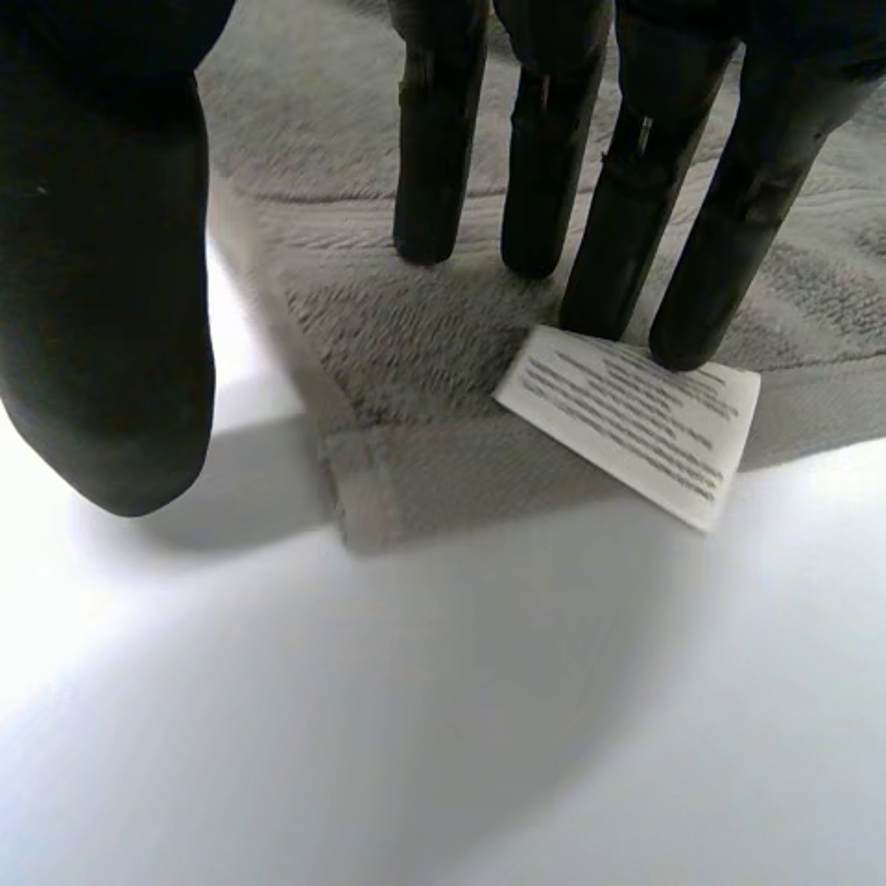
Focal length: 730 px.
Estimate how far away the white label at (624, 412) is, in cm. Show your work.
Physical size ≈ 5.1 cm
Edge pixels: (509, 368), (740, 457)
Size in pixels = √((740 - 509)² + (457 - 368)²) = 248 px
Distance from the camera = focal length · physical size / size in pixels = 730 · 5.1 / 248 = 15.0 cm
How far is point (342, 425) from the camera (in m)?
0.14
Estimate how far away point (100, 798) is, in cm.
9.1
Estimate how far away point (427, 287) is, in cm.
16.8
